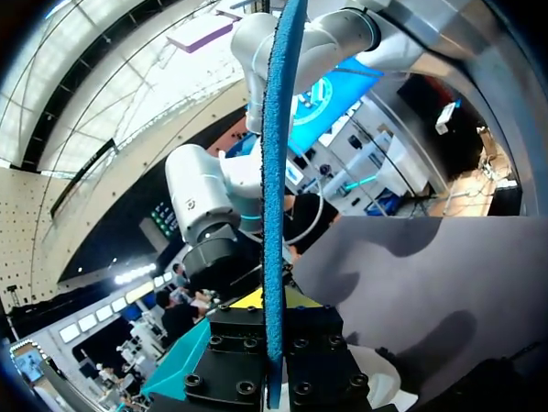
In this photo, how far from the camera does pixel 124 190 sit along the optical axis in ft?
15.373

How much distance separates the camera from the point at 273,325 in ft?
0.208

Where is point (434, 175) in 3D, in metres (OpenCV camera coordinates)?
(1.509, -0.302, 1.345)

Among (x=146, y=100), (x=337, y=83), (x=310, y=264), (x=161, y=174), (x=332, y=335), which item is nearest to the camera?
(x=332, y=335)

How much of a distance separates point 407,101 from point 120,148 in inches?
261.21

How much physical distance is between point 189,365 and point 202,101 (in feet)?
19.706

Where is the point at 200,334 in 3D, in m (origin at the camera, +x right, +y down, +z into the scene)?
(-0.306, 0.522, 0.626)

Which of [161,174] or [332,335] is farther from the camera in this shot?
[161,174]

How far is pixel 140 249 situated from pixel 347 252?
255.82 inches

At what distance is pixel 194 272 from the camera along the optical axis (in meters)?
0.171

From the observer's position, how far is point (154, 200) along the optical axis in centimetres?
534.7

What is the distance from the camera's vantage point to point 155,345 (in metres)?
3.505

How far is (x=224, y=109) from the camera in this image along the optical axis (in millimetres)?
5303

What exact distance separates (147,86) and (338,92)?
16.811 ft

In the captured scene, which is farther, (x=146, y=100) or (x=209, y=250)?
(x=146, y=100)

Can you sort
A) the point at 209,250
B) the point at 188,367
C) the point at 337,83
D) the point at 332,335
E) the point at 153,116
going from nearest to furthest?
the point at 332,335 → the point at 209,250 → the point at 188,367 → the point at 337,83 → the point at 153,116

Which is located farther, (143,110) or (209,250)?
(143,110)

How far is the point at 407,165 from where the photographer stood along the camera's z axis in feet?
4.905

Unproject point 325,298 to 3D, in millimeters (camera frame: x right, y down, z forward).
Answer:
(132, 235, 442)

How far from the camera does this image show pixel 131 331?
334.9 cm

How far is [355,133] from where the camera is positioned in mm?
3350

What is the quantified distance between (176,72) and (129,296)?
6577 millimetres

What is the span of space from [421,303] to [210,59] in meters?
5.649
